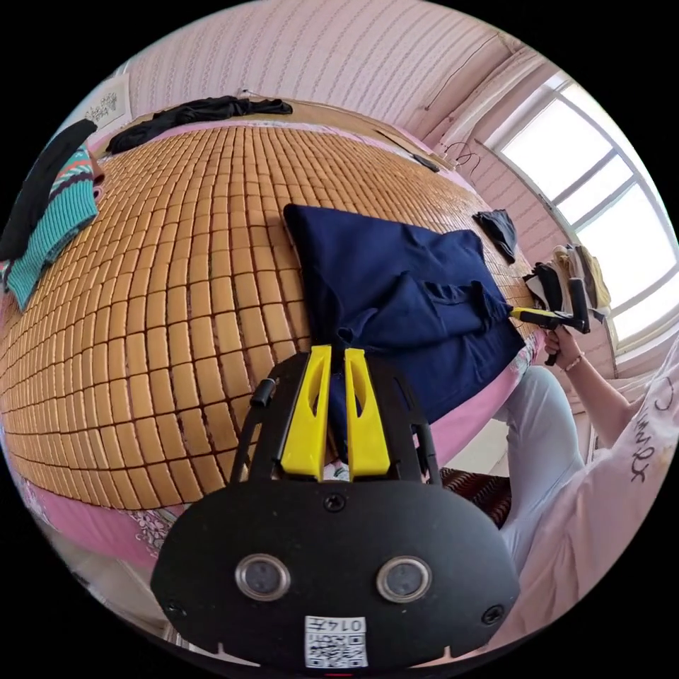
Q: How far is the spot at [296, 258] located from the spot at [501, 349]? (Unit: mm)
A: Just about 382mm.
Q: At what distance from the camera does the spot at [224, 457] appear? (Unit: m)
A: 0.128m, roughly.
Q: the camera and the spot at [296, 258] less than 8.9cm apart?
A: No
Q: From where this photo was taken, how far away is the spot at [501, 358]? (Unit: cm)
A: I'd estimate 29.8cm.
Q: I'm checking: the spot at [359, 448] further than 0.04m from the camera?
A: Yes
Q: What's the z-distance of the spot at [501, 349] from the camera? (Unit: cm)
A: Estimated at 30.5cm.
